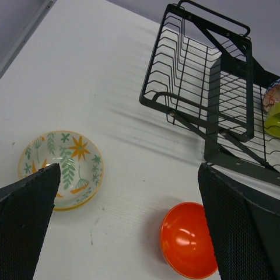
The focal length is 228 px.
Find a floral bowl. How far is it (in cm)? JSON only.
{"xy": [74, 160], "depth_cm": 38.6}
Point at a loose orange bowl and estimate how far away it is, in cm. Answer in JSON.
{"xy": [188, 239], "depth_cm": 38.6}
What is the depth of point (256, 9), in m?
0.553
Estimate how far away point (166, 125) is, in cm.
49.7
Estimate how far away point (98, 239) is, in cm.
36.9
